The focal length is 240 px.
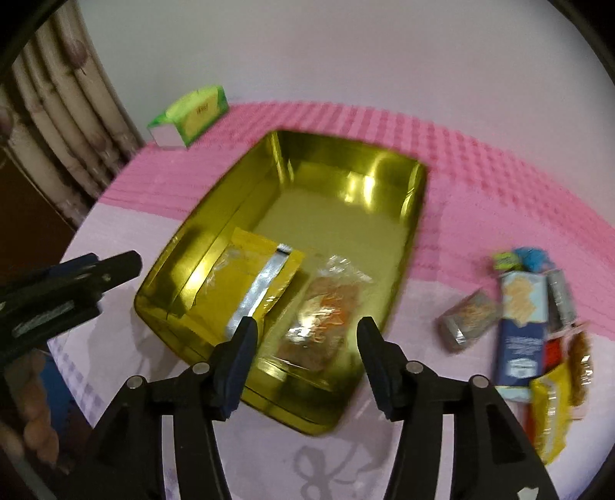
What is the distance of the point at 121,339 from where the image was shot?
0.19 m

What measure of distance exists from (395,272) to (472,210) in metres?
0.13

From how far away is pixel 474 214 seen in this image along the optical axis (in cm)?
21.1

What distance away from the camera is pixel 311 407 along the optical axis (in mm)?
149

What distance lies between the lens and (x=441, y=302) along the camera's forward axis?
17.4 cm

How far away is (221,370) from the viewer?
72 millimetres

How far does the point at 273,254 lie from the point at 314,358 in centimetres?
8.5

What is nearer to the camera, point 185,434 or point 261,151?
point 185,434

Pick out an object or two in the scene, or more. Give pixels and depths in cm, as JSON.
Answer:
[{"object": "yellow packet", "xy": [261, 277], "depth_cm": 17.7}, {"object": "open gold tin", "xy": [327, 215], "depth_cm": 22.7}, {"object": "green tissue box", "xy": [192, 114], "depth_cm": 30.6}]

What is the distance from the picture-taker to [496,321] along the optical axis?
0.14 m

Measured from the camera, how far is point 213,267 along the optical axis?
0.19 m

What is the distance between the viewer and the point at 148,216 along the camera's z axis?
267 mm

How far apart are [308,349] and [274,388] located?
0.05 meters

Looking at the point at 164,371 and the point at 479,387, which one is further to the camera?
the point at 164,371

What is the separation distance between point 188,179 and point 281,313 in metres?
0.24

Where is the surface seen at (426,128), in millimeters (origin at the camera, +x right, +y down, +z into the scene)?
(185, -206, 293)

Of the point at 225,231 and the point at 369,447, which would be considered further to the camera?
the point at 225,231

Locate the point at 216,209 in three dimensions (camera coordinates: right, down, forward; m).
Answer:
(-0.086, -0.048, 0.208)
